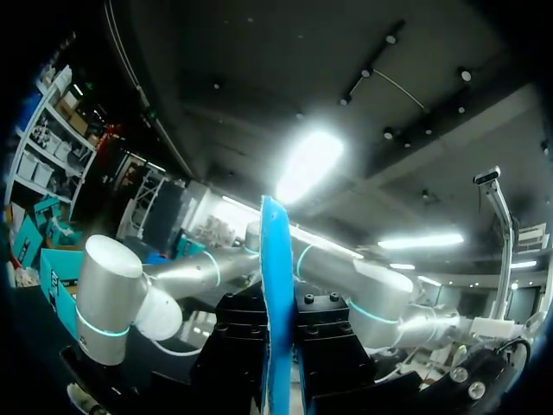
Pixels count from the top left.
### Using depth, how far is the surface at <368, 210> from the surface at <380, 132> in meters?
2.44

### the depth at the surface at <306, 180> in meters?
2.93

### Compute the depth of the surface at <391, 143> in camera coordinates. I need it in meters.
2.22

